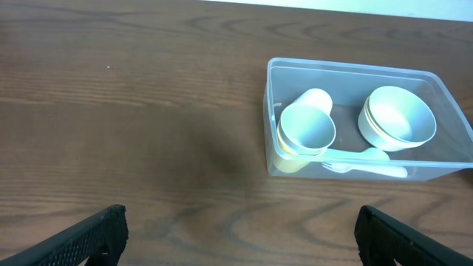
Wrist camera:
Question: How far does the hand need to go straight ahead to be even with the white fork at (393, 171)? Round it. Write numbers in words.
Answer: Twenty-four centimetres.

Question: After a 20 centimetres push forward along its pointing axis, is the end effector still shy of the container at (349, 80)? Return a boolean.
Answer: True

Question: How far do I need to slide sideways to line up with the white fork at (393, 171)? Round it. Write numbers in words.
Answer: Twenty-four centimetres to the right.

